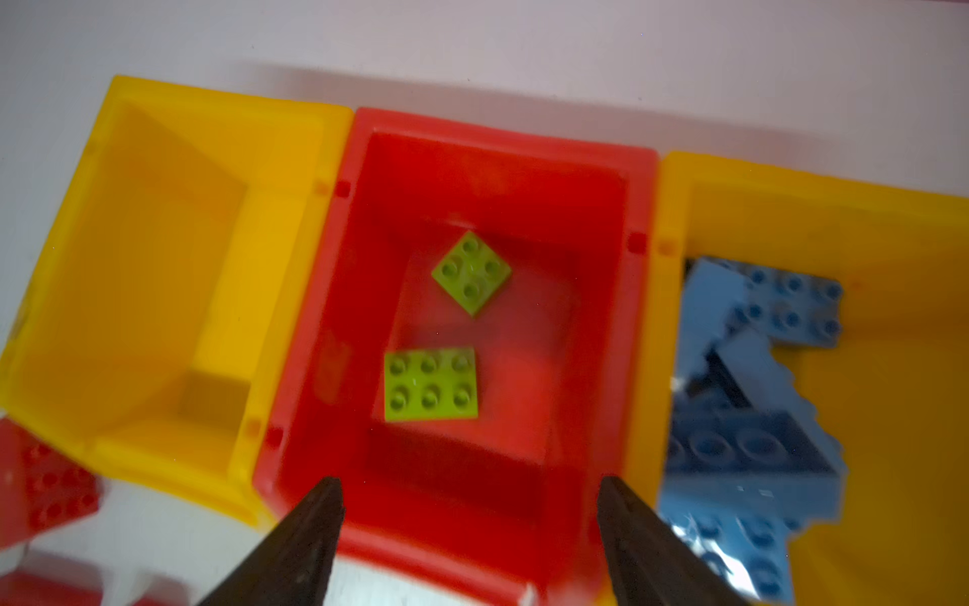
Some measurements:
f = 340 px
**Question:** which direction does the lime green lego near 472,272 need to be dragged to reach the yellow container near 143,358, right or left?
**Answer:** left

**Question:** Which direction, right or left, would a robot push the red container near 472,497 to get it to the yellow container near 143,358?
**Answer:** left

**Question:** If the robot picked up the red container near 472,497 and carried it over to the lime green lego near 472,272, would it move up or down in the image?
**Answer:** up

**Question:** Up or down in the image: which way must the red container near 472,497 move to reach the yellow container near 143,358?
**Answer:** up

